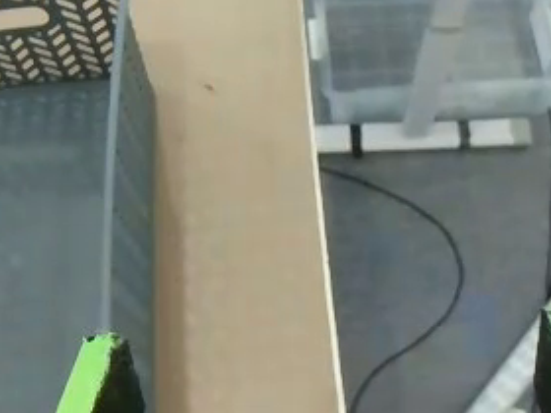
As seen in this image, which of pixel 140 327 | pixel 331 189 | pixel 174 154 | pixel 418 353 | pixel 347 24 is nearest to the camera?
pixel 140 327

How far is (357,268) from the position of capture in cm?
136.7

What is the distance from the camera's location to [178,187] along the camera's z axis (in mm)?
495

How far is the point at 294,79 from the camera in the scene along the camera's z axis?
518 mm

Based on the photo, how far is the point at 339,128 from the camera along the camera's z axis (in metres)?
1.450

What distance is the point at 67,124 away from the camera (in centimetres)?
51.6

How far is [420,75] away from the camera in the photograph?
1201 mm

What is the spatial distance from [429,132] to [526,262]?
327 mm

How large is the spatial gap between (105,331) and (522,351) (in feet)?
3.638

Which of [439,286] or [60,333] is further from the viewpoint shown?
[439,286]

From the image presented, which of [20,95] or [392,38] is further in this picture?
[392,38]

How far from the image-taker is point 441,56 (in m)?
1.127

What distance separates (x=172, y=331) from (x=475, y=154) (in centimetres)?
109.5

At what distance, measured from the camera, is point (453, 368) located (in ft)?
4.224

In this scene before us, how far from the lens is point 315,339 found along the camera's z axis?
1.483 feet

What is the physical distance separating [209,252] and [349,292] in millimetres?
904

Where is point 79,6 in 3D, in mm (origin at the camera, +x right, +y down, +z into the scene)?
(-132, -129, 449)

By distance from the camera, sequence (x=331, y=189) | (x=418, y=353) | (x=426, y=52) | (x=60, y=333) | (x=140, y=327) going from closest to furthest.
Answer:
(x=140, y=327) < (x=60, y=333) < (x=426, y=52) < (x=418, y=353) < (x=331, y=189)

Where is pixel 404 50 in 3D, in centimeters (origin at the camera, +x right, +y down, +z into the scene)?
(27.6, -33.9, 150.9)

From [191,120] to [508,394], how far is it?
0.976m

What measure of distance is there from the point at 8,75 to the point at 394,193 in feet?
3.292

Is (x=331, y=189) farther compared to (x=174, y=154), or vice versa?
(x=331, y=189)

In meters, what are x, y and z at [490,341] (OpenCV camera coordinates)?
(0.403, 0.261, 1.299)
